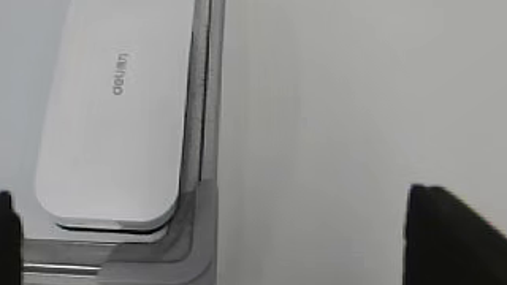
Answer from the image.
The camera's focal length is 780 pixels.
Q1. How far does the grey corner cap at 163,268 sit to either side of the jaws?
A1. 1.6 centimetres to the left, more or less.

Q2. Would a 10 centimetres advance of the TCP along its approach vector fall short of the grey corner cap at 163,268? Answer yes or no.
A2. Yes.

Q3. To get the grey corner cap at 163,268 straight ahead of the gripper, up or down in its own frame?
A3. Move down.

